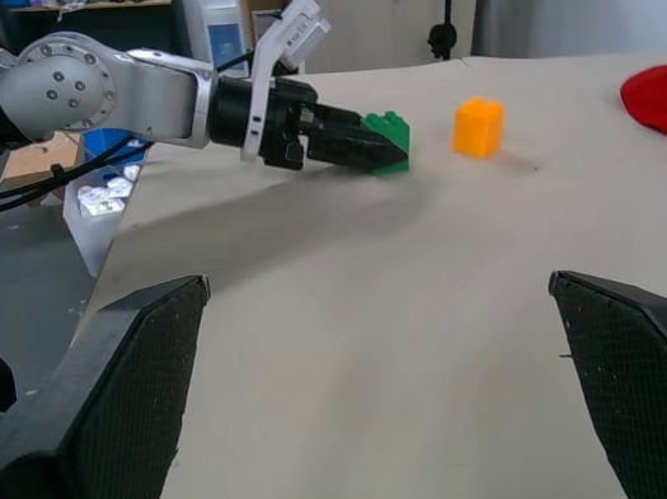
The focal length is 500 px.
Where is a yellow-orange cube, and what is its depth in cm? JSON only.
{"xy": [480, 119], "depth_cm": 41.3}
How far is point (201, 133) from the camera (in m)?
0.342
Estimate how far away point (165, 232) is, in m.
0.338
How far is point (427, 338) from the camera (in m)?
0.243
